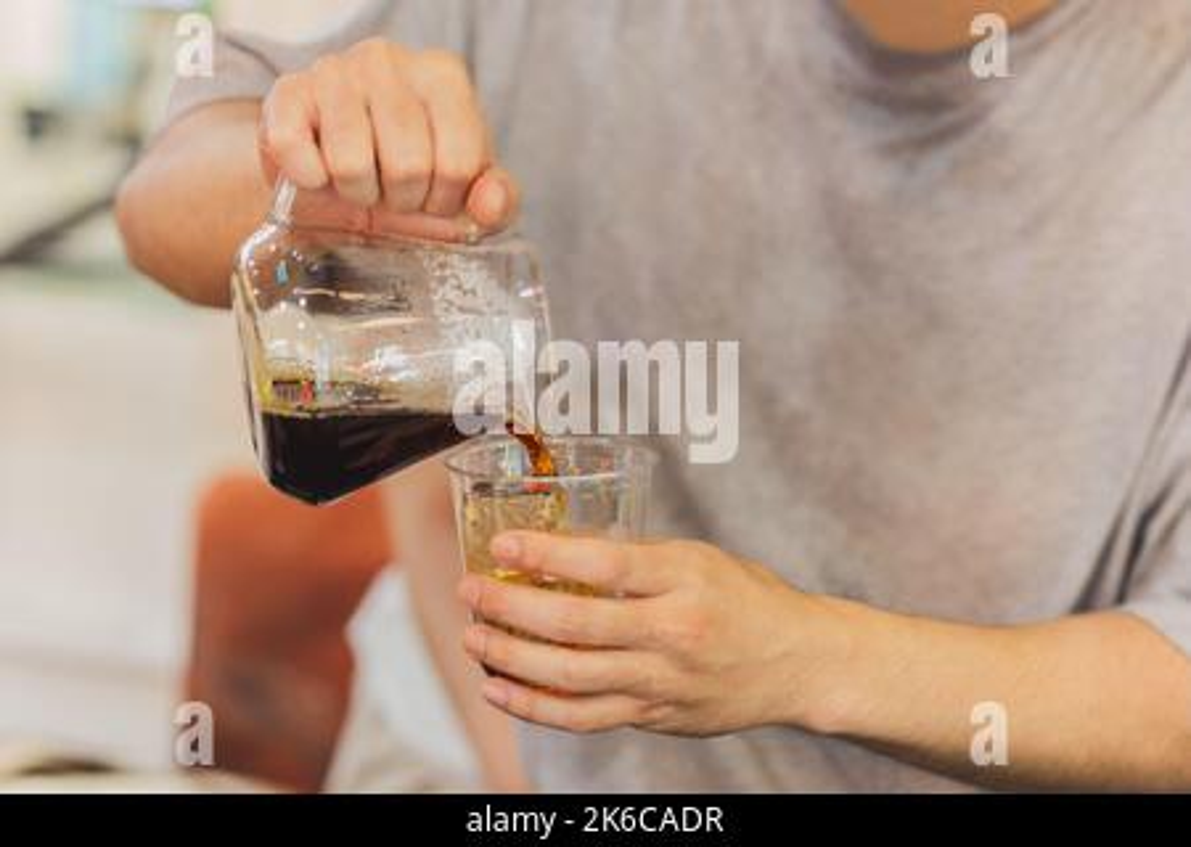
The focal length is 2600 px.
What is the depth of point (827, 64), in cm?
125.6
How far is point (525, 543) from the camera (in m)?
0.953
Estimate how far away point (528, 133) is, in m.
1.315
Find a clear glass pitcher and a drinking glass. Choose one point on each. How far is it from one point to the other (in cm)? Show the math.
Clear glass pitcher: at (374, 345), depth ~ 102.4 cm
Drinking glass: at (546, 501), depth ~ 99.3 cm
Offset in the image plane ~ 9.1 cm
Depth offset = 102.4 - 99.3 = 3.1 cm
Straight-line distance = sqrt(offset in the image plane**2 + depth offset**2) = sqrt(9.1**2 + 3.1**2) = 9.6 cm
